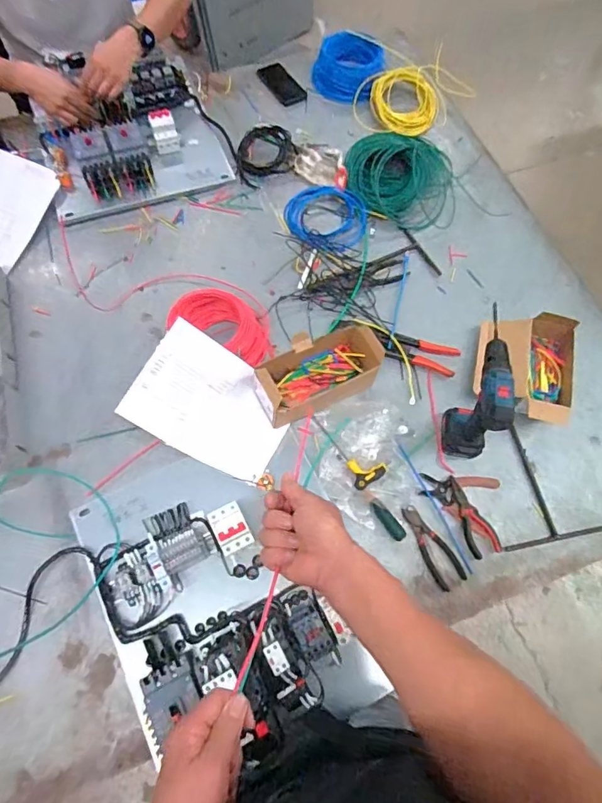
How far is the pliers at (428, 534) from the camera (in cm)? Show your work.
Opposite edges: (401, 508), (449, 591)
Actual size parallel to the image plane ~ 17.0 cm
Apparent size = sqrt((449 - 401)**2 + (591 - 508)**2) = 96 px
Focal length ~ 490 px
Depth = focal length * actual size / apparent size = 490 * 17.0 / 96 = 86.8 cm
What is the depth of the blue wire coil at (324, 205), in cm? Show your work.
Opposite edges: (282, 217), (367, 217)
Actual size parallel to the image plane ~ 19.6 cm
Apparent size = 367 - 282 = 85 px
Depth = focal length * actual size / apparent size = 490 * 19.6 / 85 = 113.0 cm
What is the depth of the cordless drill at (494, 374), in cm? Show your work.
Opposite edges: (498, 322), (441, 447)
Actual size parallel to the image plane ~ 24.2 cm
Apparent size = sqrt((498 - 441)**2 + (447 - 322)**2) = 137 px
Depth = focal length * actual size / apparent size = 490 * 24.2 / 137 = 86.6 cm
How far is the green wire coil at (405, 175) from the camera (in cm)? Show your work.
Opposite edges: (347, 179), (453, 179)
Actual size parallel to the image plane ~ 25.0 cm
Apparent size = 453 - 347 = 106 px
Depth = focal length * actual size / apparent size = 490 * 25.0 / 106 = 115.6 cm
